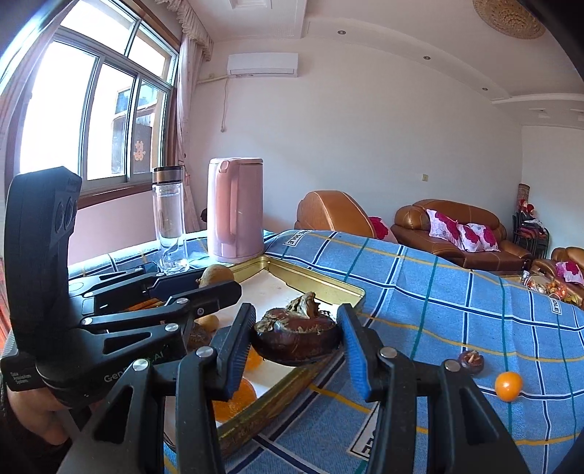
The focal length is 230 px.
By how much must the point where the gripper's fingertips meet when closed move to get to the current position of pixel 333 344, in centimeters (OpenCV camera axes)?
(1.7, 0.7, -3.2)

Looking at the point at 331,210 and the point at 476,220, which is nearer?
the point at 331,210

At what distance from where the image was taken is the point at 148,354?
0.07 m

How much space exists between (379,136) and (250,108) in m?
1.53

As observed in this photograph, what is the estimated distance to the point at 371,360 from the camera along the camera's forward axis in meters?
0.07

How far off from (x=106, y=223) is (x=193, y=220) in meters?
1.16

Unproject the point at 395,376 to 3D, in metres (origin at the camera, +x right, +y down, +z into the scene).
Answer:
(0.033, 0.042, 0.061)

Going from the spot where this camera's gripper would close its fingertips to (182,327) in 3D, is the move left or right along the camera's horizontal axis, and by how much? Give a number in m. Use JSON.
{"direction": "left", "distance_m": 0.059}

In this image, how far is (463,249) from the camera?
1.89m

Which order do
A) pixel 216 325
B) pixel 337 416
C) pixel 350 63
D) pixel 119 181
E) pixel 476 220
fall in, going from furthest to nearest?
pixel 476 220 → pixel 350 63 → pixel 119 181 → pixel 216 325 → pixel 337 416

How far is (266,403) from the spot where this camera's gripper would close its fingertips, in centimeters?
8.0

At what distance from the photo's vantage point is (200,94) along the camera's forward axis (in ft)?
6.57

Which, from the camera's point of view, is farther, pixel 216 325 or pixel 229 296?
pixel 216 325

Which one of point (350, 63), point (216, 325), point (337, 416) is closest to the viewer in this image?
point (337, 416)

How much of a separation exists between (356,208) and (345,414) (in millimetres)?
1337

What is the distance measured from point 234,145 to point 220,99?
2.067 feet

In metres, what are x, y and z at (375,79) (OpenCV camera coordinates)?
(0.992, -2.104, 2.007)

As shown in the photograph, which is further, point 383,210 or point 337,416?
point 383,210

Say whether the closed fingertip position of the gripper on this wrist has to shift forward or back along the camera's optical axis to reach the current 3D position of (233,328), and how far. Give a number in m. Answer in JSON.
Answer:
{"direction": "back", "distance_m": 0.036}

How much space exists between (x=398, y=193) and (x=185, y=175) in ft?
8.12

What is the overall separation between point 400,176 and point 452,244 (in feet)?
3.48

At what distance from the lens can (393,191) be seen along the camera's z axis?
2496mm

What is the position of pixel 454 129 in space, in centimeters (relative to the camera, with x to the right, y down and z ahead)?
(223.3, -169.7, 219.4)

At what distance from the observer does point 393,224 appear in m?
2.62

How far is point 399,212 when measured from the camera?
2510 mm

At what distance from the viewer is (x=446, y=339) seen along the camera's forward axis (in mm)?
248

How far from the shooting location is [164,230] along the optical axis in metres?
0.38
